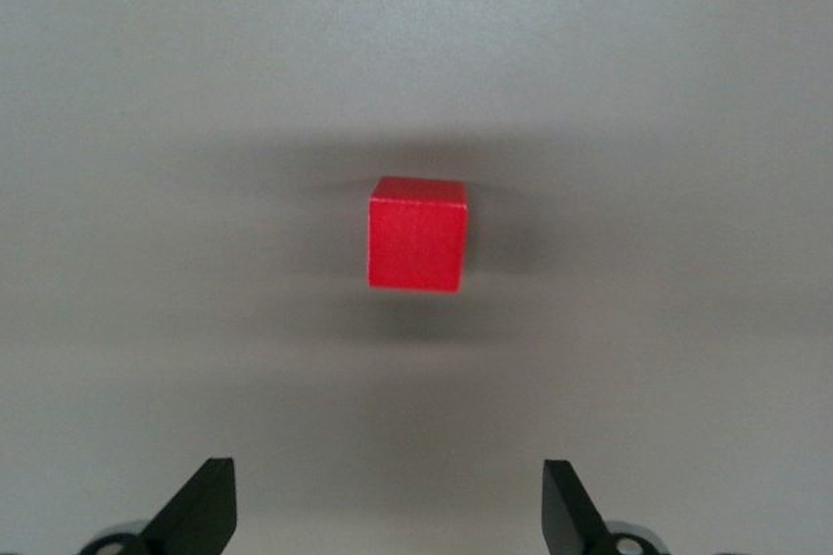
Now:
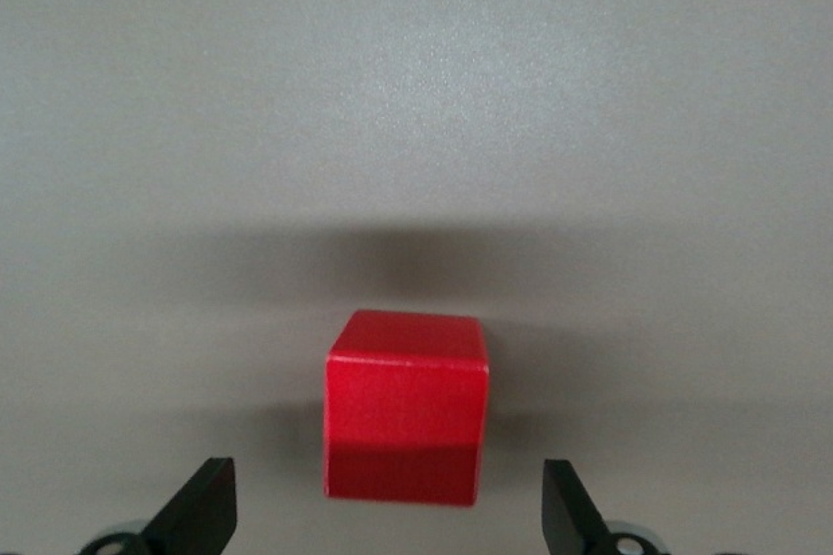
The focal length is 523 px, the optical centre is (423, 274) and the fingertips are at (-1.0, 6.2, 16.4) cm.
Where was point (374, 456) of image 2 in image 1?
[397, 259]
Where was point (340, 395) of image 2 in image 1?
[377, 222]
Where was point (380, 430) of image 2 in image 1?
[401, 243]
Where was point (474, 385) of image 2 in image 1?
[458, 216]
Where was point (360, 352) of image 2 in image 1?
[389, 196]
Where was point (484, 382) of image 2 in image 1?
[464, 215]
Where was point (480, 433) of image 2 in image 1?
[462, 245]
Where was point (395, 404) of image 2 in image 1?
[410, 227]
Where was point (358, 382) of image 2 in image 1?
[387, 214]
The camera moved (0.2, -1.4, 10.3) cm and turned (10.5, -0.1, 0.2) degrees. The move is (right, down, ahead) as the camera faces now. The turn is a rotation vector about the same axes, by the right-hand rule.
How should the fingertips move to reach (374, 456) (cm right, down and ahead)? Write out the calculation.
Same point in image 1: (397, 259)
Lens distortion: small
With the camera's turn undone = (397, 259) rotated by (-10.5, 0.1, -0.2) degrees = (398, 356)
Shift in y = 356 - 456 = -100 px
Pixels from centre = 356 - 274 = 82 px
Depth = (focal length * move down - pixels from centre * move ahead) / shift = (523 * (-1.4) - 82 * 10.3) / (-100) = (-732.2 - 844.6) / (-100) = -1576.8 / (-100) = 15.8 cm
Right of the camera = (x - centre x) * depth / focal length = (374 - 423) * 15.8 / 523 = -1.5 cm
Down from the camera = (y - centre y) * depth / focal length = (456 - 274) * 15.8 / 523 = 5.5 cm
Offset = (right, down, depth) - fingertips = (-1.5, 5.5, 15.8) - (-1.0, 6.2, 16.4) = (-0.5, -0.7, -0.6) cm
Is that point where the fingertips would close? yes
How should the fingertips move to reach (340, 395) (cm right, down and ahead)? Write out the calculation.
Same point in image 1: (377, 222)
Lens distortion: small
With the camera's turn undone = (377, 222) rotated by (-10.5, 0.1, -0.2) degrees = (378, 318)
Shift in y = 318 - 395 = -77 px
Pixels from centre = 318 - 274 = 44 px
Depth = (focal length * move down - pixels from centre * move ahead) / shift = (523 * (-1.4) - 44 * 10.3) / (-77) = (-732.2 - 453.2) / (-77) = -1185.4 / (-77) = 15.4 cm
Right of the camera = (x - centre x) * depth / focal length = (340 - 423) * 15.4 / 523 = -2.4 cm
Down from the camera = (y - centre y) * depth / focal length = (395 - 274) * 15.4 / 523 = 3.6 cm
Offset = (right, down, depth) - fingertips = (-2.4, 3.6, 15.4) - (-1.0, 6.2, 16.4) = (-1.4, -2.6, -1.0) cm
Is that point where the fingertips would close? no
